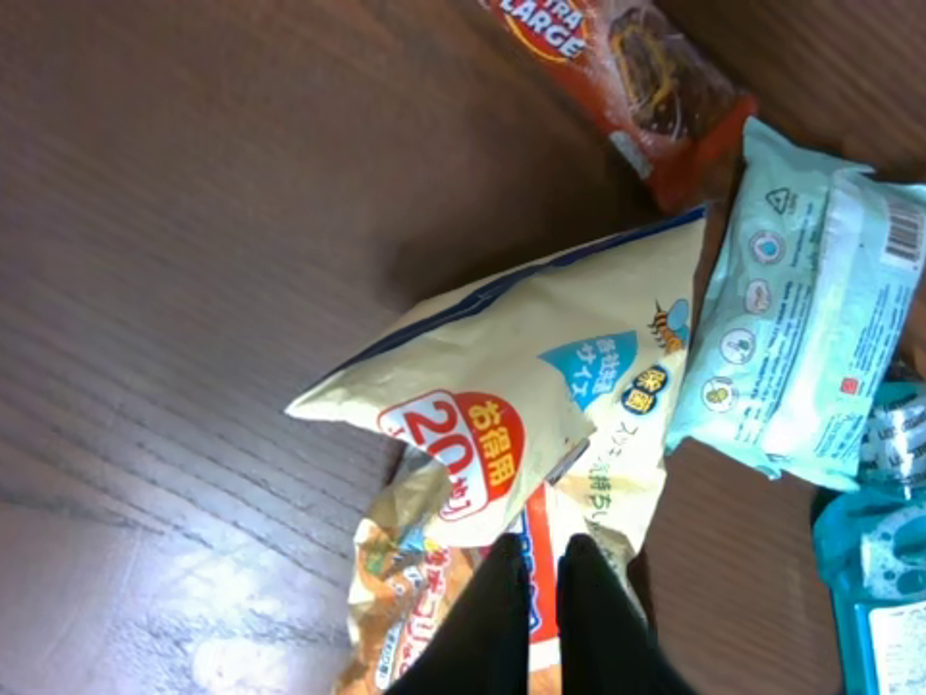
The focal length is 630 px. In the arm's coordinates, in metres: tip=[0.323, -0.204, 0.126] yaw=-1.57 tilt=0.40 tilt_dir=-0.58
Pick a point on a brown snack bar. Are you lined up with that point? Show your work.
Brown snack bar: pixel (622, 60)
Spot straight below the gripper: (481, 459)
Offset right in the picture ≈ 0.053 m
Offset up in the picture ≈ 0.113 m
Picture right, in the arm's axes = (cos(yaw), sin(yaw)) = (cos(-1.57), sin(-1.57)) = (0.001, -1.000)
Picture up, in the arm's axes = (-sin(yaw), cos(yaw)) = (1.000, 0.001)
Move = offset right × picture right + offset up × picture up = 0.053 × (0.001, -1.000) + 0.113 × (1.000, 0.001) = (0.113, -0.053) m
Goal = tip + move = (0.323, -0.204) + (0.113, -0.053) = (0.436, -0.257) m
Distance to move = √(0.113² + (-0.053)²) = 0.125 m
Lined up (within 0.02 m)? 0.125 ≥ 0.02, so no
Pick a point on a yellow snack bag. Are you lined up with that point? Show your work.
Yellow snack bag: pixel (498, 389)
Spot straight below the gripper: (481, 459)
Offset right in the picture ≈ 0.005 m
Offset up in the picture ≈ 0.016 m
Picture right, in the arm's axes = (cos(yaw), sin(yaw)) = (cos(-1.57), sin(-1.57)) = (0.001, -1.000)
Picture up, in the arm's axes = (-sin(yaw), cos(yaw)) = (1.000, 0.001)
Move = offset right × picture right + offset up × picture up = 0.005 × (0.001, -1.000) + 0.016 × (1.000, 0.001) = (0.016, -0.005) m
Goal = tip + move = (0.323, -0.204) + (0.016, -0.005) = (0.339, -0.209) m
Distance to move = √(0.016² + (-0.005)²) = 0.017 m
Lined up (within 0.02 m)? 0.017 < 0.02, so yes
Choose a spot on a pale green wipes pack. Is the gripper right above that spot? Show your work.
Pale green wipes pack: pixel (805, 319)
Spot straight below the gripper: (481, 459)
Offset right in the picture ≈ 0.118 m
Offset up in the picture ≈ 0.029 m
Picture right, in the arm's axes = (cos(yaw), sin(yaw)) = (cos(-1.57), sin(-1.57)) = (0.001, -1.000)
Picture up, in the arm's axes = (-sin(yaw), cos(yaw)) = (1.000, 0.001)
Move = offset right × picture right + offset up × picture up = 0.118 × (0.001, -1.000) + 0.029 × (1.000, 0.001) = (0.029, -0.118) m
Goal = tip + move = (0.323, -0.204) + (0.029, -0.118) = (0.352, -0.322) m
Distance to move = √(0.029² + (-0.118)²) = 0.122 m
Lined up (within 0.02 m)? 0.122 ≥ 0.02, so no
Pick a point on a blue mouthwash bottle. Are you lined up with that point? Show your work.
Blue mouthwash bottle: pixel (911, 582)
Spot straight below the gripper: (481, 459)
Offset right in the picture ≈ 0.167 m
Offset up in the picture ≈ -0.070 m
Picture right, in the arm's axes = (cos(yaw), sin(yaw)) = (cos(-1.57), sin(-1.57)) = (0.001, -1.000)
Picture up, in the arm's axes = (-sin(yaw), cos(yaw)) = (1.000, 0.001)
Move = offset right × picture right + offset up × picture up = 0.167 × (0.001, -1.000) + (-0.070) × (1.000, 0.001) = (-0.070, -0.167) m
Goal = tip + move = (0.323, -0.204) + (-0.070, -0.167) = (0.253, -0.371) m
Distance to move = √((-0.070)² + (-0.167)²) = 0.181 m
Lined up (within 0.02 m)? 0.181 ≥ 0.02, so no
